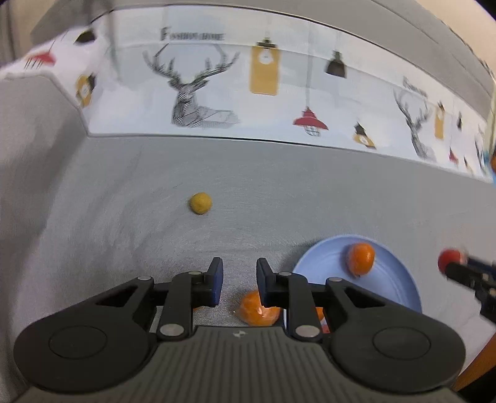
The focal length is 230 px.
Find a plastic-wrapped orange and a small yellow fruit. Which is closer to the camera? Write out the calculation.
Plastic-wrapped orange: pixel (250, 311), depth ≈ 20.0 cm
Small yellow fruit: pixel (200, 202), depth ≈ 27.7 cm
Comparison: 20.0 < 27.7
Closer to the camera: plastic-wrapped orange
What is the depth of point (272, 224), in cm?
29.4
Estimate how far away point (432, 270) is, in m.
0.277
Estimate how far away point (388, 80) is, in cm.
44.7
